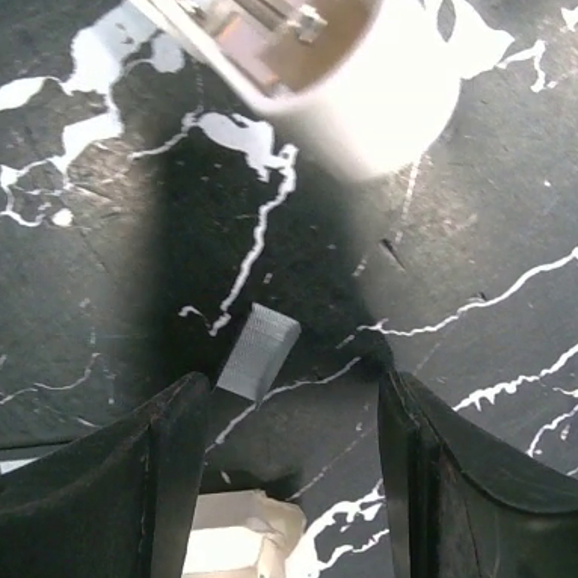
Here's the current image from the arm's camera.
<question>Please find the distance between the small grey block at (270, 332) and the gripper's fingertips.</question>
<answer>about 1.4 cm</answer>
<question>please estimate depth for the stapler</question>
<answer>about 6.6 cm</answer>
